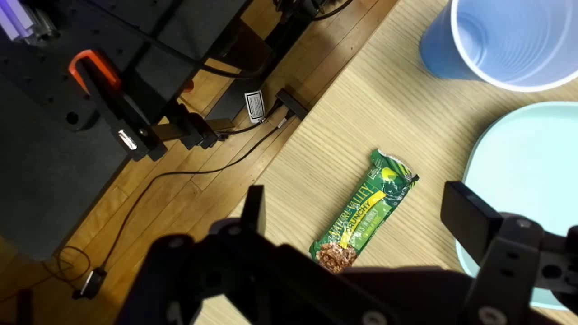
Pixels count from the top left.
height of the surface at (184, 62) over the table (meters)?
0.033
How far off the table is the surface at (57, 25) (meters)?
0.045
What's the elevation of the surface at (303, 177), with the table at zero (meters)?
0.000
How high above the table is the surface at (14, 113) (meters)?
0.033
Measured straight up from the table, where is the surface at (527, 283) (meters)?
0.250
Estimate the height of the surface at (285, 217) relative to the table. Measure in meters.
0.000
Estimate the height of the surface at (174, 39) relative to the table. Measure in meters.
0.033
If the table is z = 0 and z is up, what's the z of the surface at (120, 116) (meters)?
0.074
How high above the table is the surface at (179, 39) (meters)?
0.033
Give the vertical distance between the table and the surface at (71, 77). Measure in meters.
0.045
